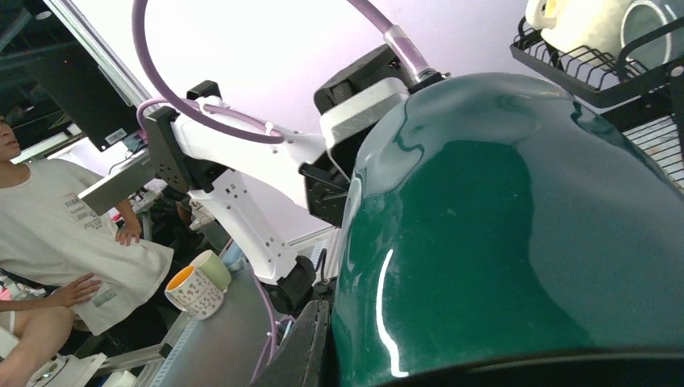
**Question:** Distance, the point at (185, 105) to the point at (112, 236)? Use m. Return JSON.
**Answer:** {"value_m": 1.235}

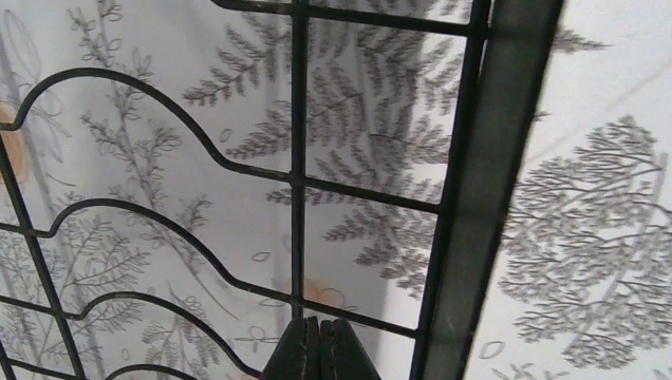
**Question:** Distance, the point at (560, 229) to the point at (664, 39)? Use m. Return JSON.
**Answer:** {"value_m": 0.049}

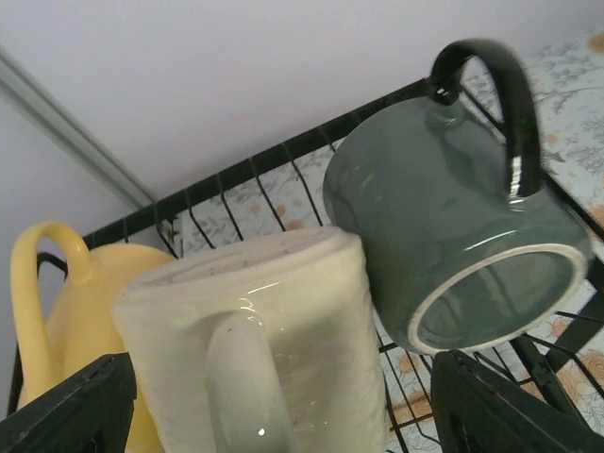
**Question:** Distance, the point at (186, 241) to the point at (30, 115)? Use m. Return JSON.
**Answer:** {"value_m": 0.249}

